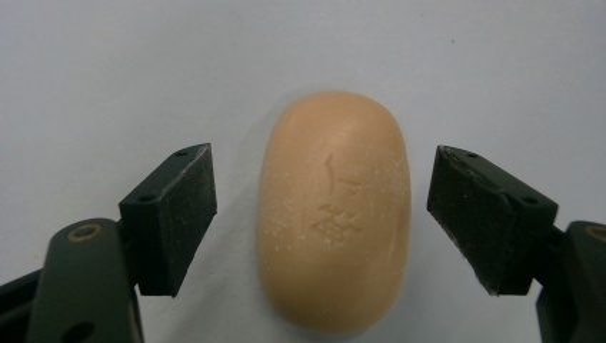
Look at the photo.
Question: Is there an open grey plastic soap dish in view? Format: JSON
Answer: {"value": false}

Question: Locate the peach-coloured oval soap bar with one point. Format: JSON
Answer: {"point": [336, 215]}

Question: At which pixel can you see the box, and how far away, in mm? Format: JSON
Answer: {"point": null, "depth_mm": null}

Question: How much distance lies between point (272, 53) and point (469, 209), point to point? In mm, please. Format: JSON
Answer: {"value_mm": 114}

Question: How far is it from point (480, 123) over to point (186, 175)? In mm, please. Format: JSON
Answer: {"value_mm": 138}

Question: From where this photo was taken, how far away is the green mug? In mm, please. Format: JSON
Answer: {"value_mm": null}

